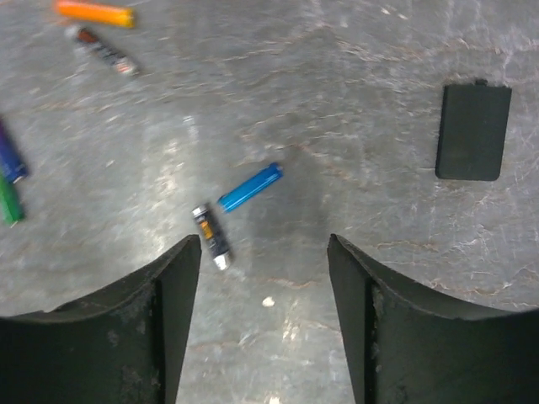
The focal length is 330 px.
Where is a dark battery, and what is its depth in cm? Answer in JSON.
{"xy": [212, 231], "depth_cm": 20.4}
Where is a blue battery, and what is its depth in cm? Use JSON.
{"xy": [272, 172], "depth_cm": 19.9}
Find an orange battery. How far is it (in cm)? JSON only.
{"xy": [116, 13], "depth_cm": 18.6}
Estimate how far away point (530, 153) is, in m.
0.203
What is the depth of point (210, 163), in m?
0.207
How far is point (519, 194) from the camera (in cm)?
20.6
